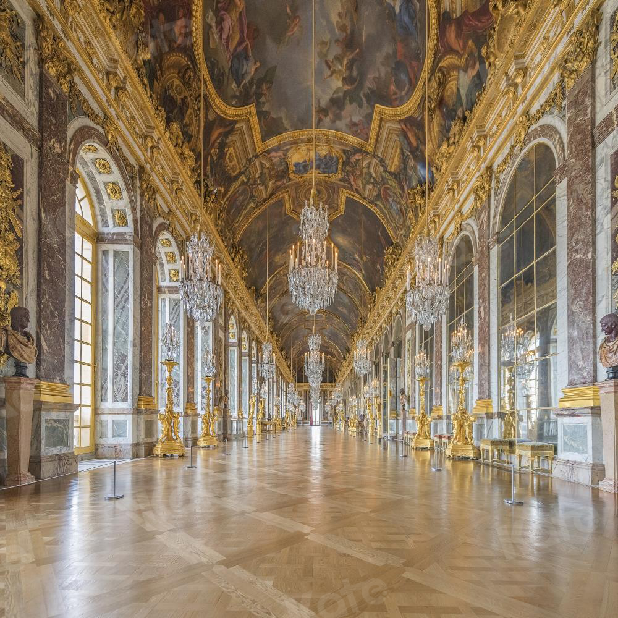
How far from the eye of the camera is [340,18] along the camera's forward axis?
1440cm

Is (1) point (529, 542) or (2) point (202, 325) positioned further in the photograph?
(2) point (202, 325)

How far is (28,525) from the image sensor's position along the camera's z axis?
13.6 feet

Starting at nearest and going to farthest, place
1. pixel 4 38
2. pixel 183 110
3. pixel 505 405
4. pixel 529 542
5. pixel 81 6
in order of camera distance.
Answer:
pixel 529 542 → pixel 4 38 → pixel 81 6 → pixel 505 405 → pixel 183 110

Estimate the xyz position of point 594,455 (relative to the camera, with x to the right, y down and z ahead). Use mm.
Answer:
(3644, 1867, 6605)

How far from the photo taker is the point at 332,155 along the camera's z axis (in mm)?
20766

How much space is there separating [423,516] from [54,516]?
3.27 m

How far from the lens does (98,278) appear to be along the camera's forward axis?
1088 centimetres

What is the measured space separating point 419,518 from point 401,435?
717 inches

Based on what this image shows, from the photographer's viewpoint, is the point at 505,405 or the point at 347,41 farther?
the point at 347,41

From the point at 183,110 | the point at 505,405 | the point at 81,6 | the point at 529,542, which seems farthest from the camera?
the point at 183,110

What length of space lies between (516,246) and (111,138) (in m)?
7.94

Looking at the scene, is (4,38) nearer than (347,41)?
Yes

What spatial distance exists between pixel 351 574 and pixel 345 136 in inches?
711

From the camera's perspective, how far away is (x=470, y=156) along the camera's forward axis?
1236 cm

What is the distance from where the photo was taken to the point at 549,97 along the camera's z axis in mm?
8352

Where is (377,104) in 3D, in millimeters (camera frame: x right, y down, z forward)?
(2199, -6538, 16500)

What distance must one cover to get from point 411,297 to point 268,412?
95.8ft

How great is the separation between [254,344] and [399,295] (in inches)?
533

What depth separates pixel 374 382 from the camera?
25.8m

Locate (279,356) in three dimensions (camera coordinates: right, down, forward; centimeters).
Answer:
(-255, 407, 4394)

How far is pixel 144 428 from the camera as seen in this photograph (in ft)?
36.3

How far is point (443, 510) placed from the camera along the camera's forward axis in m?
5.04
